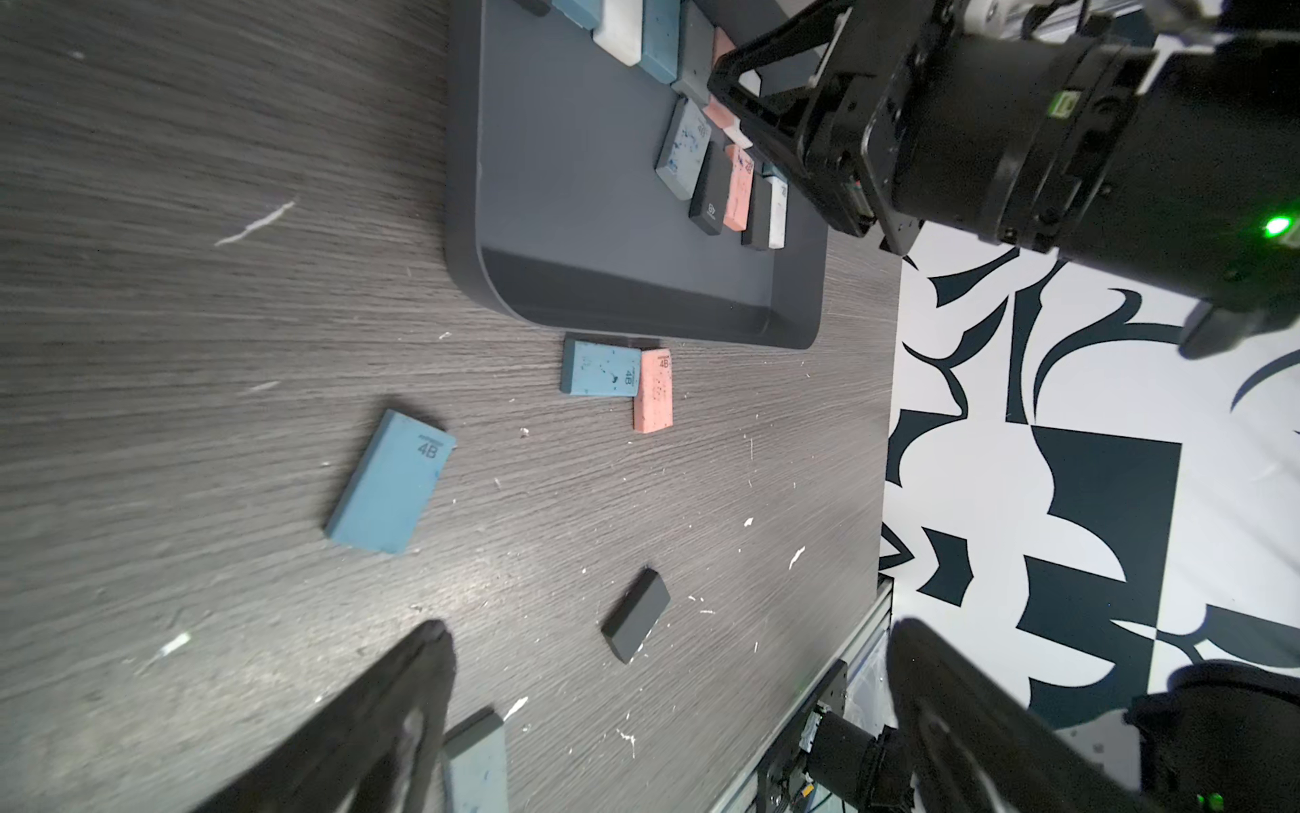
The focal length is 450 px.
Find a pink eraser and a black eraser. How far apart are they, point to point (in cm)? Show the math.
Pink eraser: at (652, 408), depth ≈ 26.1 cm
Black eraser: at (643, 605), depth ≈ 27.1 cm
Difference across the image ≈ 11.1 cm
Depth difference = 27.1 - 26.1 = 1.0 cm
Total distance = √(difference across the image² + depth difference²) = √(11.1² + 1.0²) = 11.1 cm
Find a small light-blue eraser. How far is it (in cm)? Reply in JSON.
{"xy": [395, 478], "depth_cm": 16.1}
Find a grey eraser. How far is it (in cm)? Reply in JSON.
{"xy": [697, 29], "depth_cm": 25.5}
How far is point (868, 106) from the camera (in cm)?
13.7
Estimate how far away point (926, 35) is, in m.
0.136
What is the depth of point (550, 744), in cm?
23.8
